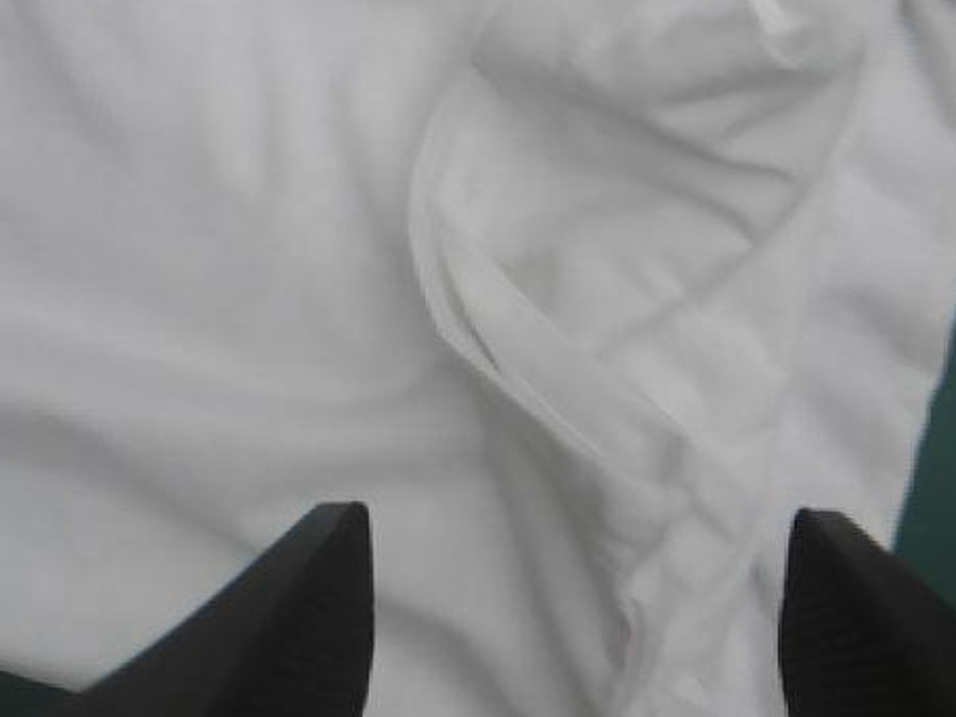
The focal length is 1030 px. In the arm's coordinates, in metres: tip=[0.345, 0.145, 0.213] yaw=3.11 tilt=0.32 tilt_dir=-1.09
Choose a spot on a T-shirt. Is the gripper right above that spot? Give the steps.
T-shirt: at (529, 204)
Spot straight below the gripper: (640, 431)
Offset right in the picture ≈ -0.030 m
Offset up in the picture ≈ 0.046 m
Picture right, in the arm's axes = (cos(yaw), sin(yaw)) = (cos(3.11), sin(3.11)) = (-1.000, 0.032)
Picture up, in the arm's axes = (-sin(yaw), cos(yaw)) = (-0.032, -1.000)
Move = offset right × picture right + offset up × picture up = -0.030 × (-1.000, 0.032) + 0.046 × (-0.032, -1.000) = (0.029, -0.047) m
Goal = tip + move = (0.345, 0.145) + (0.029, -0.047) = (0.374, 0.098) m
Distance to move = √(0.029² + (-0.047)²) = 0.055 m
Lined up (within 0.02 m)? 0.055 ≥ 0.02, so no
